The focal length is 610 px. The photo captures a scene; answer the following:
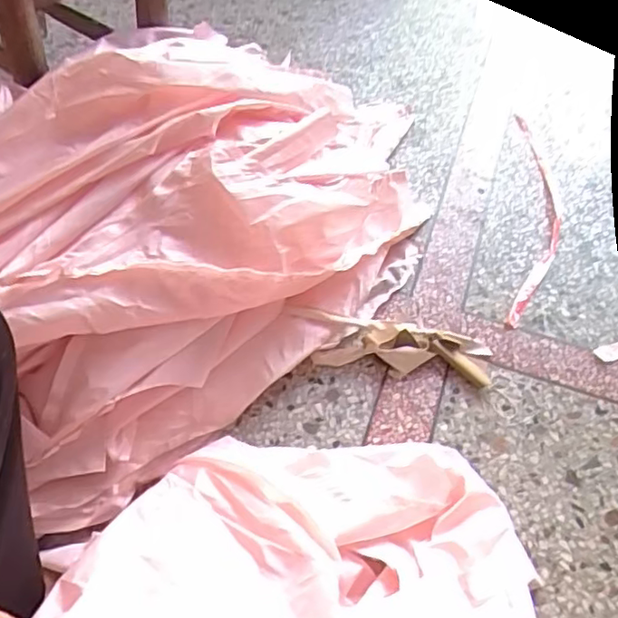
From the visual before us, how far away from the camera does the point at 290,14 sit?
1.15 metres

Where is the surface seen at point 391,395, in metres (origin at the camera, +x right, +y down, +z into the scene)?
(0.095, 0.099, 0.705)

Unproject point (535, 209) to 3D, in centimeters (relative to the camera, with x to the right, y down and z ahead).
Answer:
(33.5, -14.7, 91.1)

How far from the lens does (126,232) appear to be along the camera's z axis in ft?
1.95

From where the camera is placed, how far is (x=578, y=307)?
2.623 ft

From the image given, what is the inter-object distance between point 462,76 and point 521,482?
0.76m

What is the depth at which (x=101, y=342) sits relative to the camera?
577 millimetres

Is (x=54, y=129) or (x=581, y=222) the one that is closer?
(x=54, y=129)

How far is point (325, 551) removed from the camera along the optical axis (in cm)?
51.2

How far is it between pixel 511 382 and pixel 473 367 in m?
0.05

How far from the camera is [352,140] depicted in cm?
87.0

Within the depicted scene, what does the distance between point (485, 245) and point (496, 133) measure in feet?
0.82

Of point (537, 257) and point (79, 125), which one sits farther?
point (537, 257)

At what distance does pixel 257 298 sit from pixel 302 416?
0.14 metres

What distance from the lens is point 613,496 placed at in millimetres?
648

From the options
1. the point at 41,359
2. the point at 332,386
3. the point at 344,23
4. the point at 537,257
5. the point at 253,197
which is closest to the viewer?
the point at 41,359

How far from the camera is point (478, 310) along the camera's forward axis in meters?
0.79

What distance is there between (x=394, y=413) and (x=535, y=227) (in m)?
0.38

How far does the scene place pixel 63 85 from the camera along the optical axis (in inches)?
23.96

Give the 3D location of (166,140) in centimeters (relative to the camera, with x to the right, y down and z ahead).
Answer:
(-14.6, -17.2, 62.8)

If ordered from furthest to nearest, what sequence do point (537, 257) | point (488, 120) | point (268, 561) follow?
point (488, 120) → point (537, 257) → point (268, 561)

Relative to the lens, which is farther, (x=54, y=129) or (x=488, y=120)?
(x=488, y=120)

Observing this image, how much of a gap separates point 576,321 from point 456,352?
178 millimetres
